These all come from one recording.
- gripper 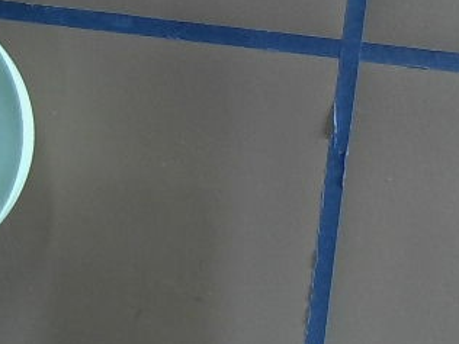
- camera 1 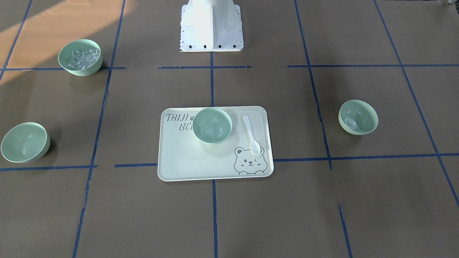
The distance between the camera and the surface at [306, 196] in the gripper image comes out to 35.1 centimeters.
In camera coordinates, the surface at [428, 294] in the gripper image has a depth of 34.9 centimeters.
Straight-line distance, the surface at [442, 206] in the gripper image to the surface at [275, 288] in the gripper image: 9.7 centimeters.
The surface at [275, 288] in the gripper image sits 35.5 centimeters from the camera.
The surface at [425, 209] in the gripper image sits 34.7 centimeters from the camera.
